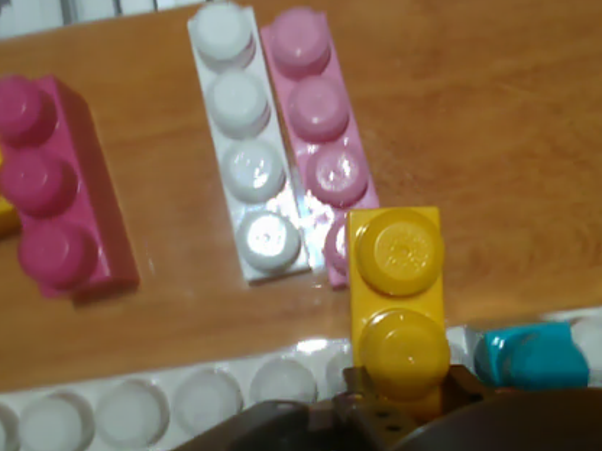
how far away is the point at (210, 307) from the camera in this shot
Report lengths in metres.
Roughly 0.306 m from the viewpoint.
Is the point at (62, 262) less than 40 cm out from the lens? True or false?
true
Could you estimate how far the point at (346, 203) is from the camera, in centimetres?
27.9 cm or so.
